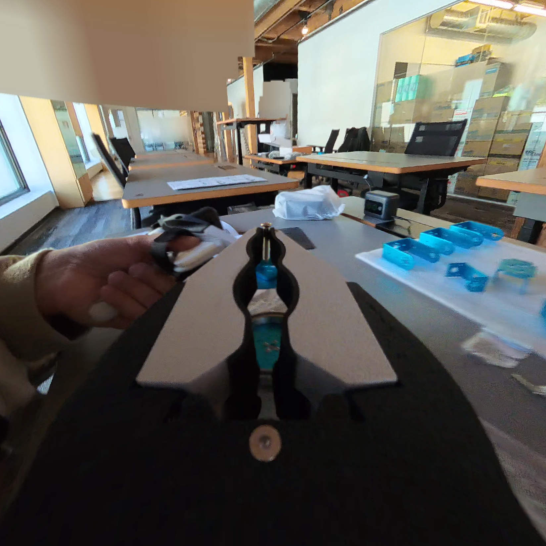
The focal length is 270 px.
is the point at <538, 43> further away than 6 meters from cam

nope

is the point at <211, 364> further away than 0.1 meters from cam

nope

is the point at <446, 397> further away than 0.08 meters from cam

nope

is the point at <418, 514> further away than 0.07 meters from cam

nope

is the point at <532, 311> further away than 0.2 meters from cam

yep

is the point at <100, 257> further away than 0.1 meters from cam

yep

